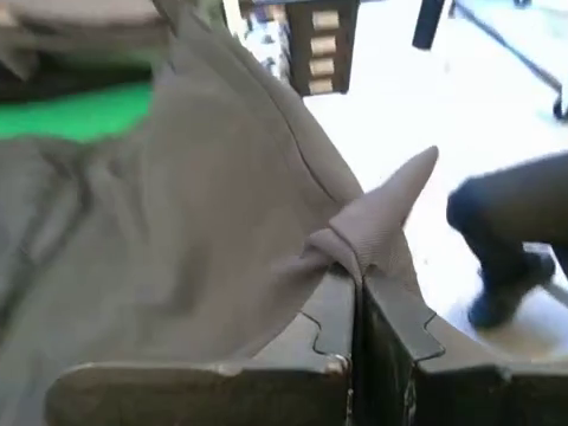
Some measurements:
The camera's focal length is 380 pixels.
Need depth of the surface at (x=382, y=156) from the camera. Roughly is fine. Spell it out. one hundred sixty-six centimetres
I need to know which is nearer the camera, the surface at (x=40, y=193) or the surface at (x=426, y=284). the surface at (x=40, y=193)
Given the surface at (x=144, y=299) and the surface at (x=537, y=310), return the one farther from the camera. the surface at (x=537, y=310)
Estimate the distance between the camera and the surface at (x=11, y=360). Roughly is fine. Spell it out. twenty-six centimetres
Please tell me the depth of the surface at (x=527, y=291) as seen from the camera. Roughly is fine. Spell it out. ninety-eight centimetres
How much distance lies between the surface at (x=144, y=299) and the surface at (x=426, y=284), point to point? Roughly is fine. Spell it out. one hundred six centimetres
